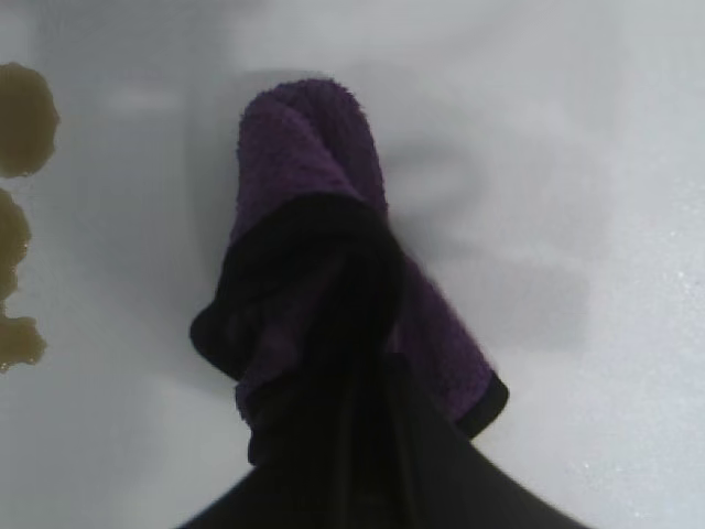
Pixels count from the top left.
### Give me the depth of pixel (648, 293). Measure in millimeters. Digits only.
148

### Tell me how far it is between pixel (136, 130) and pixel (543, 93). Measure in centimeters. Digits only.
10.8

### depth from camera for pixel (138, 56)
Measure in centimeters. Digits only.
15.2

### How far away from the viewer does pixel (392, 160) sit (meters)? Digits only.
0.148

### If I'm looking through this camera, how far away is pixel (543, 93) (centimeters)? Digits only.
14.1

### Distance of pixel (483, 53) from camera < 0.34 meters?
Yes.

